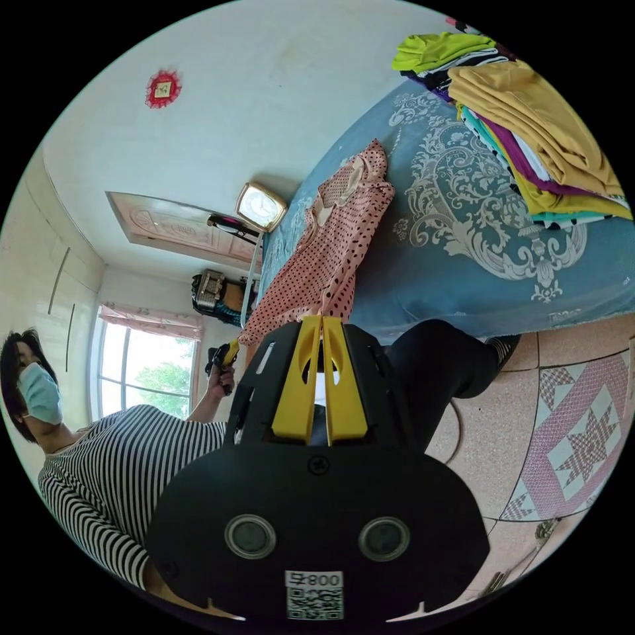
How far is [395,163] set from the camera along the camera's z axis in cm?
41.0

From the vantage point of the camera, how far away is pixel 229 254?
2490 millimetres

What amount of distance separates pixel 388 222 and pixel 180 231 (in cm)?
258.0

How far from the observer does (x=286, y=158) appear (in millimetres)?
949

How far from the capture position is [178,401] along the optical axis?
3072 mm

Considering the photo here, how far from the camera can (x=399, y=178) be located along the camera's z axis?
39.1 centimetres

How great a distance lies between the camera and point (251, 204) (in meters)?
1.315

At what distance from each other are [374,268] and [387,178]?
30.7 cm

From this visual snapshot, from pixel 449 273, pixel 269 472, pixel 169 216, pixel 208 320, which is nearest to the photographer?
pixel 269 472

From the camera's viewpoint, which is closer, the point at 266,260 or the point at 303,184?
the point at 303,184

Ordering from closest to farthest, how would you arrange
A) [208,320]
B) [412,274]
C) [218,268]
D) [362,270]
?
1. [412,274]
2. [362,270]
3. [218,268]
4. [208,320]

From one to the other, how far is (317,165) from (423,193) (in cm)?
101.2

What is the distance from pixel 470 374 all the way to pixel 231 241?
260.8 cm

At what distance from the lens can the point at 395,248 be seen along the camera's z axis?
38.0 cm

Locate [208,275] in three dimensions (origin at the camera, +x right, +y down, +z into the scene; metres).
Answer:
(-1.842, -0.772, 2.647)

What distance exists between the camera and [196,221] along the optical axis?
5.271 feet

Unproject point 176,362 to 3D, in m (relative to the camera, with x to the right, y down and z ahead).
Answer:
(-3.001, 0.829, 3.105)

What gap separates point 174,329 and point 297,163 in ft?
11.709

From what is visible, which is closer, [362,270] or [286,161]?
[362,270]

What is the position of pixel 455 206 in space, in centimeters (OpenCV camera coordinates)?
(25.9, -22.2, 25.6)

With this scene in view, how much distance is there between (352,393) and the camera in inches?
2.85

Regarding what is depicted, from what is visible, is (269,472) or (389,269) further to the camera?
(389,269)

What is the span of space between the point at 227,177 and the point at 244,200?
0.815ft
